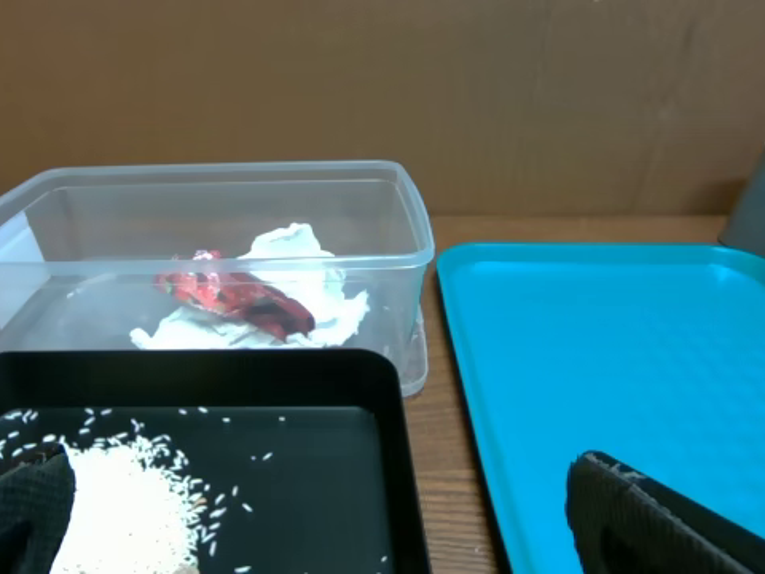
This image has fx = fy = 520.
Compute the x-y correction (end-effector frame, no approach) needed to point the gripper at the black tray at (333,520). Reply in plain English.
Lining up the fingers on the black tray means moving them 0.6 cm to the right and 15.2 cm down.
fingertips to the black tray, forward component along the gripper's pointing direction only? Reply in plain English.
In the pointing direction, the distance still to close between the jaws and the black tray is 11.5 cm.
